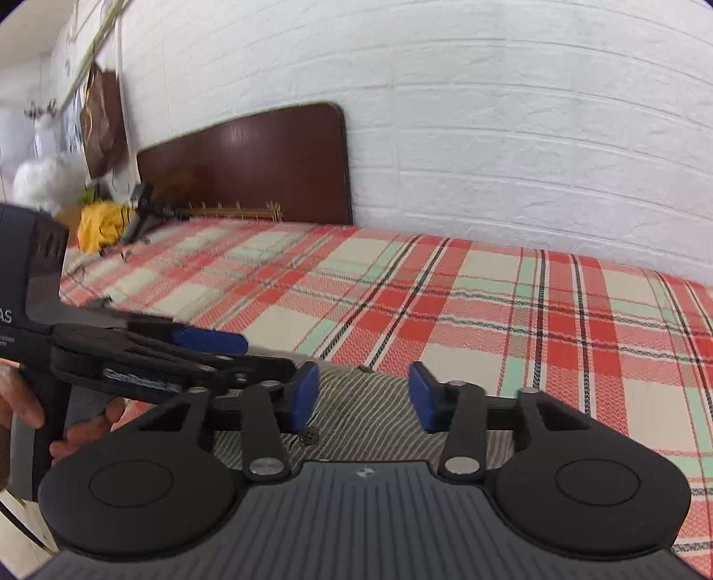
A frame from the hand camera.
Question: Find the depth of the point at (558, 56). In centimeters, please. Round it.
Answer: 34 cm

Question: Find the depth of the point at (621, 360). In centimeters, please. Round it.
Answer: 25 cm

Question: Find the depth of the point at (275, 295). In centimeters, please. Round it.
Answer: 43 cm

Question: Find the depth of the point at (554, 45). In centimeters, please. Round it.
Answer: 33 cm

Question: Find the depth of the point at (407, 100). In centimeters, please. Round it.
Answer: 49 cm

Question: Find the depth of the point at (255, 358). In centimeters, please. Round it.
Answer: 17 cm

